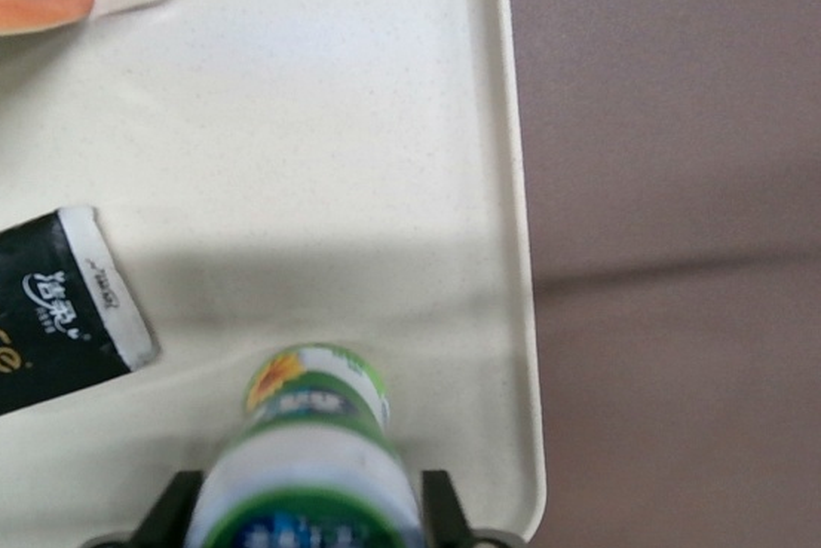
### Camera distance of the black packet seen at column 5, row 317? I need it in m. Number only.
0.170

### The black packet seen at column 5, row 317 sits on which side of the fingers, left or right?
left

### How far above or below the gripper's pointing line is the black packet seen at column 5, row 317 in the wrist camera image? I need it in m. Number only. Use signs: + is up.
+0.044

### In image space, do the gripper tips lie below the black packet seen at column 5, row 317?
yes

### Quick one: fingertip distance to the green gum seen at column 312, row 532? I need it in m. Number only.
0.035

